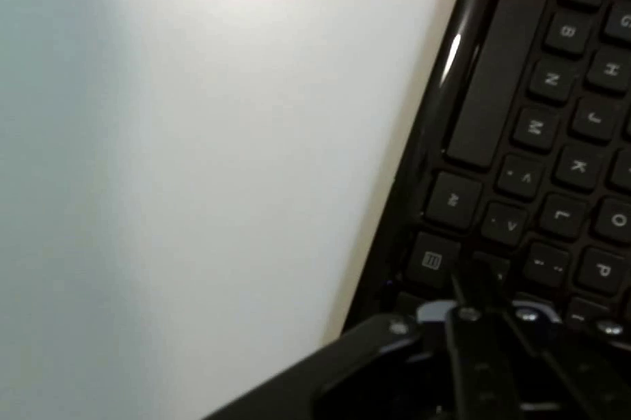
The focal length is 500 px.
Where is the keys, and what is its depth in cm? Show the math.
Pixel: (580, 166)
Edge pixels: (559, 160), (599, 173)
Span in the image = √((599 − 559)² + (173 − 160)²) = 42 px
True span ≈ 1.5 cm
Depth = focal length × true span ÷ span in the image = 500 × 1.5 ÷ 42 = 17.9 cm
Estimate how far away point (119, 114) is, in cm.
20.3
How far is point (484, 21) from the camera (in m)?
0.192
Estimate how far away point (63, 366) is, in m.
0.199
